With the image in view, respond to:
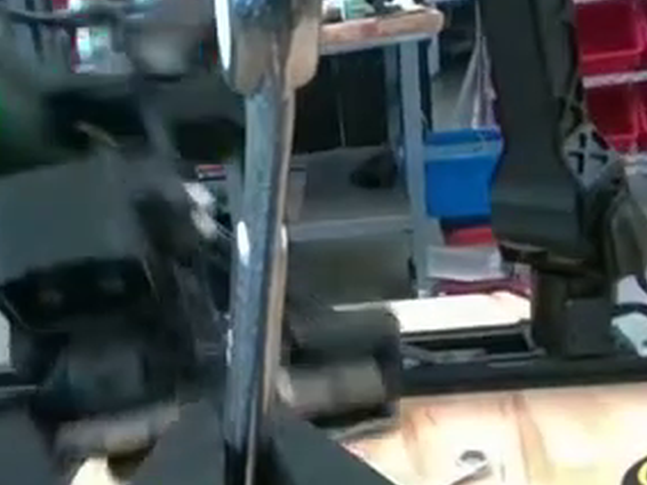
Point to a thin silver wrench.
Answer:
(248, 163)

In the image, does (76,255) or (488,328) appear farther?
(488,328)

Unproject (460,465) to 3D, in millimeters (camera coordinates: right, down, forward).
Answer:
(83, 140, 478)

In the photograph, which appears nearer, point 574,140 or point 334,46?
point 574,140

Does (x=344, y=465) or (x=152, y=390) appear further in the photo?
(x=152, y=390)

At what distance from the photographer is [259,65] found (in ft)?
0.26

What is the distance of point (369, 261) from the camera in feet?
9.44

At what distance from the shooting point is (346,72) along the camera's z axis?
3.41 m

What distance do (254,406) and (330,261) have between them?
284.3cm

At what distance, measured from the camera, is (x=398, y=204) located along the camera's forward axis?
8.376 feet

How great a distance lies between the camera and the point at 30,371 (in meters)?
0.20

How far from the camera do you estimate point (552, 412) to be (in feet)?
1.75

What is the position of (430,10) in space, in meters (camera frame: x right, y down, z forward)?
(0.294, -0.672, 2.331)

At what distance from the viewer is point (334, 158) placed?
3314mm

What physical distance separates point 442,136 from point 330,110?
2.573 feet

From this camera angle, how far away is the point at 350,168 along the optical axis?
313.4cm

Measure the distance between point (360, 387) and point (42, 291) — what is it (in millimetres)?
102
